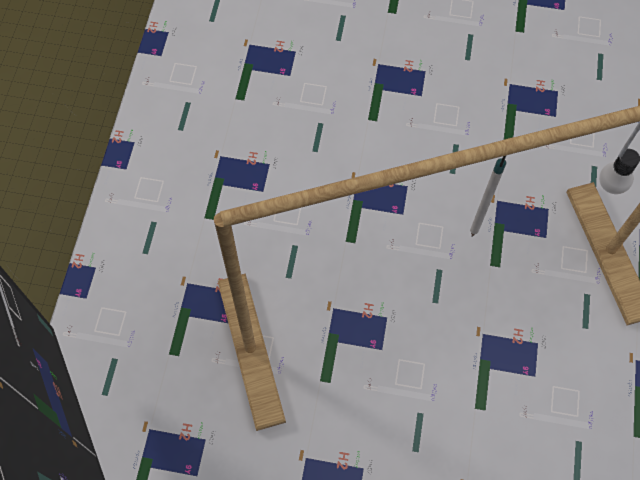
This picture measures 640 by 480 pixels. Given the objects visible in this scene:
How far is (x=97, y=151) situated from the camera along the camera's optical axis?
1.69m

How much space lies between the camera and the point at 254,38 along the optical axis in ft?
3.42

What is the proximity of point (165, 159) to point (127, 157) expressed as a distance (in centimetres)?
4.3

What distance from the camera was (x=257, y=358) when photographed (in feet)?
2.84

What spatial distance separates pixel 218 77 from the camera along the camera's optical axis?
3.340 feet

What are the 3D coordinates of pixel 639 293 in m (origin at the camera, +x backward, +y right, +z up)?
(-0.897, 0.329, -0.055)

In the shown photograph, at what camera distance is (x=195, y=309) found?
0.90 meters

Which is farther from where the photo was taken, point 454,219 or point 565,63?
point 565,63

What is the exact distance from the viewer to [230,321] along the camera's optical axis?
88.2 centimetres

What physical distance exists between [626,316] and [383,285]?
249mm

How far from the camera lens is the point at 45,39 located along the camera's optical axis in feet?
5.92

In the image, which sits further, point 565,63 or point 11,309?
point 565,63

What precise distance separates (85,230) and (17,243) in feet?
2.44

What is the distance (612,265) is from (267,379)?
0.38 metres

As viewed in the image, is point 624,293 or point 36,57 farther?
point 36,57

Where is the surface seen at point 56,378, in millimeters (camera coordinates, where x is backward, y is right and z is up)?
(-718, -217, -114)

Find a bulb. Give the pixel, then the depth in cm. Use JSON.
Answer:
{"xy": [619, 173], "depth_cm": 71.0}

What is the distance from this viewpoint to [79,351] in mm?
881
